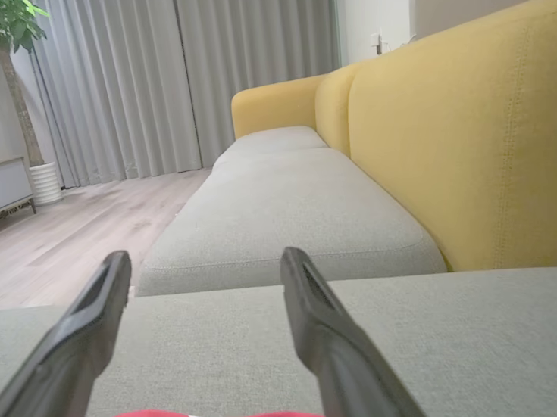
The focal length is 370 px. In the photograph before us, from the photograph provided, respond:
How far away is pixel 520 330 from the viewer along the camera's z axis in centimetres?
36.4

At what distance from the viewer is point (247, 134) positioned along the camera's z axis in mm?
2990

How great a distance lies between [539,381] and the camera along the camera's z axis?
11.78 inches

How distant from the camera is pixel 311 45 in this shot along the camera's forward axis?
3.656m

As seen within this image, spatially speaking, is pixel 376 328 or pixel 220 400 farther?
pixel 376 328

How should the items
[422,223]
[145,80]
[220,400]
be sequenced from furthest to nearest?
1. [145,80]
2. [422,223]
3. [220,400]

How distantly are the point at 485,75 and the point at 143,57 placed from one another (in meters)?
3.675

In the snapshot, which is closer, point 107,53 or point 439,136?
point 439,136

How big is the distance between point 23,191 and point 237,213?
274.1 centimetres

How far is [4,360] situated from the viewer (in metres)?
0.349

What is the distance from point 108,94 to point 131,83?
27.3 centimetres

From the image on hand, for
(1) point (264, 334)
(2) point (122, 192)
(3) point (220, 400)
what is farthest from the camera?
(2) point (122, 192)

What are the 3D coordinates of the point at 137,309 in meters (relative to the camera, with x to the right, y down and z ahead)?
(-0.181, 0.131, 0.455)

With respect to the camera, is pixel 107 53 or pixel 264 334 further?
pixel 107 53

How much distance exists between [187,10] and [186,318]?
3.792 meters

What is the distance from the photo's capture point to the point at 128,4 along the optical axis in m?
3.488

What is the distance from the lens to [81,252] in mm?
1788

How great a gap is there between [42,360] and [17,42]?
150.62 inches

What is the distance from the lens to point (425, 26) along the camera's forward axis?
5.423ft

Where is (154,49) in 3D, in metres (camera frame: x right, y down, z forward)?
(-1.216, -1.575, 3.604)

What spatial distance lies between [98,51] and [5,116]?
113.1cm

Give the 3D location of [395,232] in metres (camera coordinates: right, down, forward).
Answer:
(0.204, 0.045, 0.718)

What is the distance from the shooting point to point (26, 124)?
3.108 metres
